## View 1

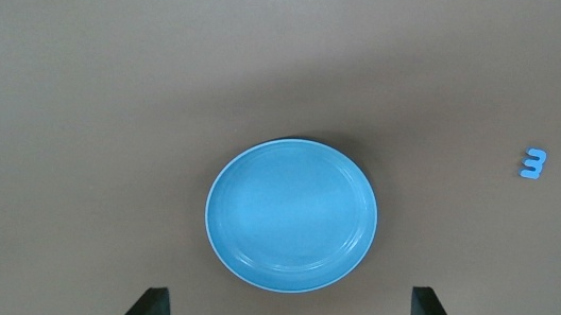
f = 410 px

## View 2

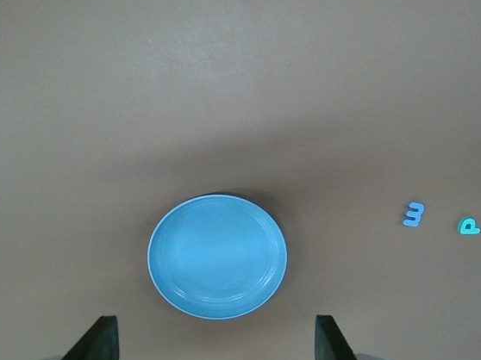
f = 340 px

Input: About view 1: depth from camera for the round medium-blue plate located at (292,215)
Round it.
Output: Maybe 49 cm.
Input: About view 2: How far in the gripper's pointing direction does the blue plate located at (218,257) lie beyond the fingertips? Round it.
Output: Around 32 cm forward.
